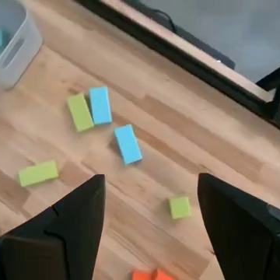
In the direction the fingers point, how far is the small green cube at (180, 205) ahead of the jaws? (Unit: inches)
9.1 in.
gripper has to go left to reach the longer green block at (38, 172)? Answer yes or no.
Yes.
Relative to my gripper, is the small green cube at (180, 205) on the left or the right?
Right.
